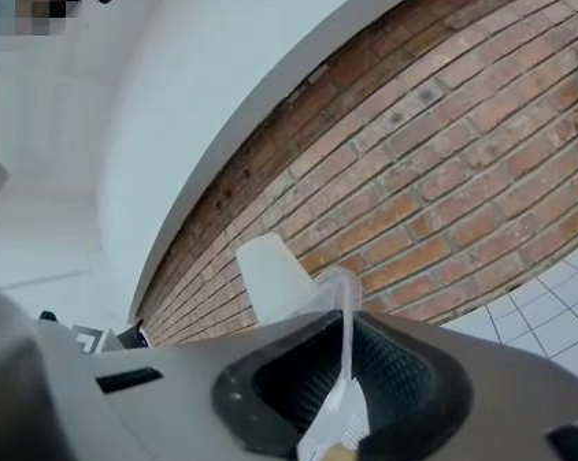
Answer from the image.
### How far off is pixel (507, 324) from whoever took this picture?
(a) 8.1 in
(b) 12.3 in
(a)

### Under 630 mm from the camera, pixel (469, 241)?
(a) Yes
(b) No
(a)

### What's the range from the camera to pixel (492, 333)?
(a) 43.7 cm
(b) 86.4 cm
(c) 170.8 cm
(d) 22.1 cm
(d)

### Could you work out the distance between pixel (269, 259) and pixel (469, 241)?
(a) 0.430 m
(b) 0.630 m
(a)

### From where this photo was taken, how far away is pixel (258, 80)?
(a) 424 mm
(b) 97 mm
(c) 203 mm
(a)

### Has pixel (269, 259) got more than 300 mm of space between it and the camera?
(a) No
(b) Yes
(b)

